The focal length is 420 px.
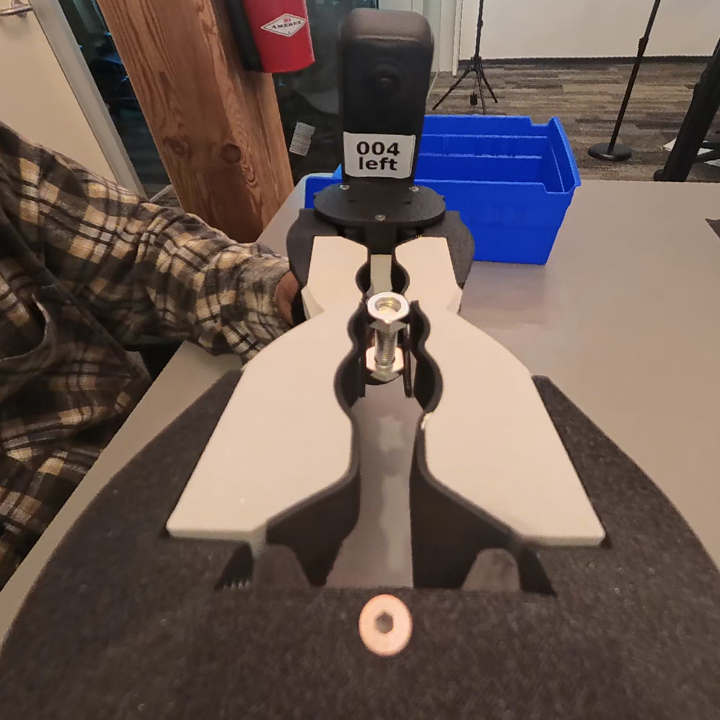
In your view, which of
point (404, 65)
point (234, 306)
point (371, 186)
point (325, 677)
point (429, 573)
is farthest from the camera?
point (234, 306)

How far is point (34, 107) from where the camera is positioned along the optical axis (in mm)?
1774

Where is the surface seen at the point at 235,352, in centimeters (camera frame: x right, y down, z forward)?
(-11.4, -0.9, 40.8)

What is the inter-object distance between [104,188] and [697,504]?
0.55 meters

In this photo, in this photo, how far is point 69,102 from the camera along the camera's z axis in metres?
1.90

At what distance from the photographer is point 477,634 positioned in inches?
1.95

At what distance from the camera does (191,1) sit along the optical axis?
574 millimetres

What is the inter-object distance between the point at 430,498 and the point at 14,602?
0.33 metres

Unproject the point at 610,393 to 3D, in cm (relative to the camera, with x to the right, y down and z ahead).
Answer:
(21.2, 2.7, 34.0)

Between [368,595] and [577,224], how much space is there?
23.07 inches

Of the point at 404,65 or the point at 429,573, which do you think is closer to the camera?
the point at 404,65

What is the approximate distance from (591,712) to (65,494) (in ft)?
1.37

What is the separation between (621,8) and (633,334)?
16.815 feet

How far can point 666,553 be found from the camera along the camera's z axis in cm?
6.0

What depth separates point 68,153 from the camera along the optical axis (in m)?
1.95

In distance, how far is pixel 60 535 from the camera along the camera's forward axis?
0.31 m

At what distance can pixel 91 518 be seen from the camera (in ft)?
0.23

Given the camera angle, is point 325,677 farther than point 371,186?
No

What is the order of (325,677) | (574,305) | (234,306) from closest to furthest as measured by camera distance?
(325,677)
(234,306)
(574,305)

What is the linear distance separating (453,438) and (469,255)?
5.40 inches

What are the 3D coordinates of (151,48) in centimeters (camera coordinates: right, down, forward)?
(-31.1, -47.6, 63.2)

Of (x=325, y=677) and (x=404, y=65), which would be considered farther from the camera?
(x=404, y=65)

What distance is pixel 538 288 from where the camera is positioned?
17.31 inches
